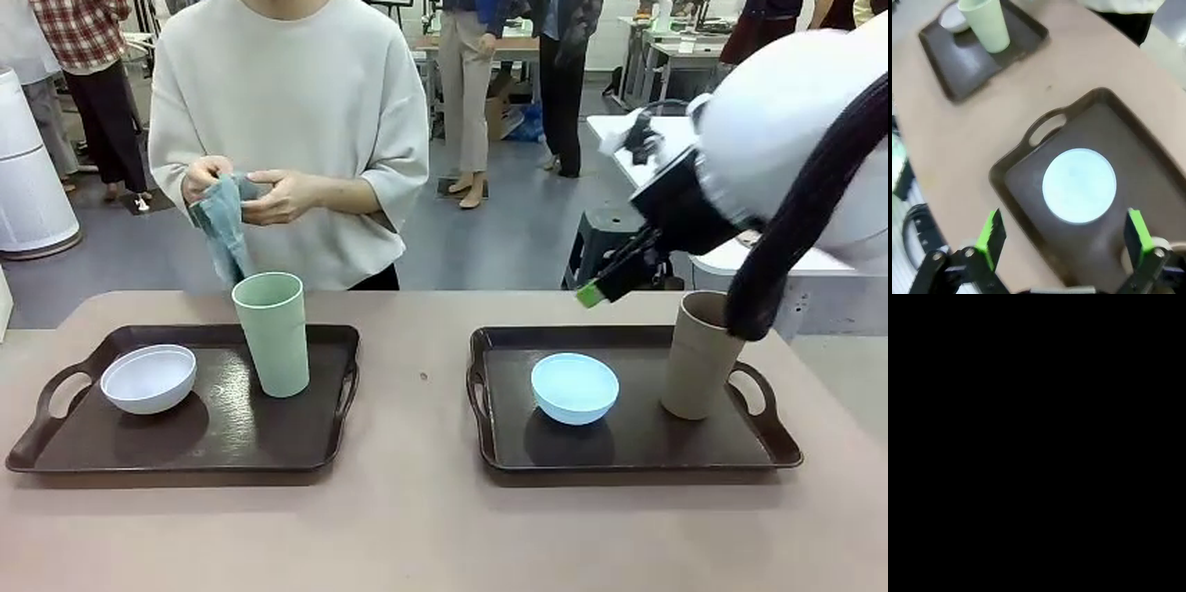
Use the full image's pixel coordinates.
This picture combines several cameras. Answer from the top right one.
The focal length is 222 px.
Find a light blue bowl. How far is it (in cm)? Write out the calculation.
Location: (1078, 185)
Opposite edges: (1079, 148), (1079, 223)
Apparent size = 223 - 148 = 75 px
Actual size ≈ 11.8 cm
Depth = focal length * actual size / apparent size = 222 * 11.8 / 75 = 34.9 cm
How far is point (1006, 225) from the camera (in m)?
0.388
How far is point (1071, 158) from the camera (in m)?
0.354
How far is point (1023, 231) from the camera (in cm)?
36.1
